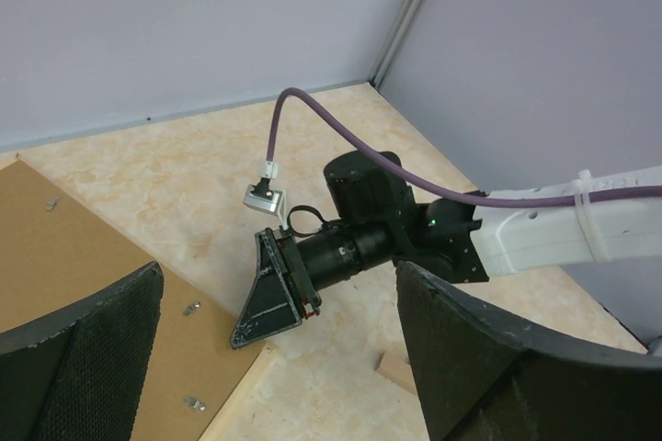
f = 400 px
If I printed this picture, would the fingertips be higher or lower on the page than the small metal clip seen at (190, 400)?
Higher
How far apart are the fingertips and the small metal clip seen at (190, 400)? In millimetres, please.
Around 318 millimeters
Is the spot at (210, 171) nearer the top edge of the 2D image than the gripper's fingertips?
Yes
